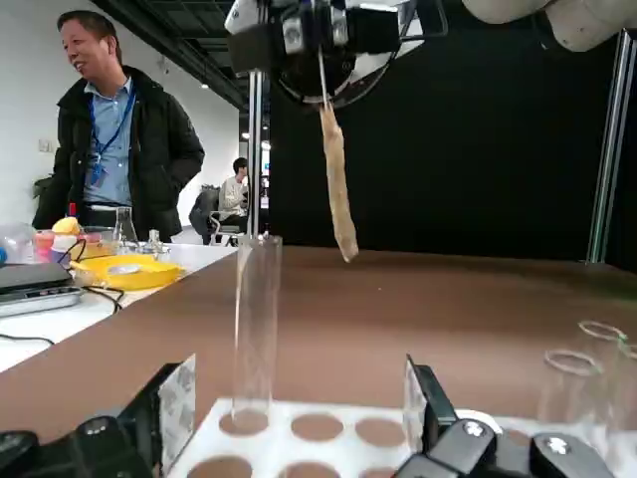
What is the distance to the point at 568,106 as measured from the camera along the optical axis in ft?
3.950

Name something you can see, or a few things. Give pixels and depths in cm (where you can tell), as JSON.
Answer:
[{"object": "clear test tube", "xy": [258, 328]}, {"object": "dark jacket", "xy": [153, 144], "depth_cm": 131.8}, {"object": "test tube brush", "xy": [336, 189]}]

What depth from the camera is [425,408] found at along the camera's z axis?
113 millimetres

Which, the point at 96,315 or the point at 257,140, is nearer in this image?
the point at 96,315

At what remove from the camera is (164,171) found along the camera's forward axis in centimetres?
133.7

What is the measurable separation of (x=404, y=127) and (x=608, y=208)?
0.701 m

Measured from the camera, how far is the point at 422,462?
0.252 feet

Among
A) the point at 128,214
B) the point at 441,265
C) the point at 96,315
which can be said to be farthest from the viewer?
the point at 441,265

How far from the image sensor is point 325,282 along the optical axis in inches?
33.48

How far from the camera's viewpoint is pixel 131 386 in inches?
14.91

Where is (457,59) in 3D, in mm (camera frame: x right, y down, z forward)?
(441, -597, 1235)

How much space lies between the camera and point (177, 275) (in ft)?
2.697

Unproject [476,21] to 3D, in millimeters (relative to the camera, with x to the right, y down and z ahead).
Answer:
(495, -709, 1216)

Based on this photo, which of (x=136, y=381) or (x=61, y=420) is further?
(x=136, y=381)

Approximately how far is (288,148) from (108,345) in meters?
0.979

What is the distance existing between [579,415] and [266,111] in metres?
1.311

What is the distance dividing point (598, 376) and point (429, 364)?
1.123 ft

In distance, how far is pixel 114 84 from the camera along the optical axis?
1280 millimetres
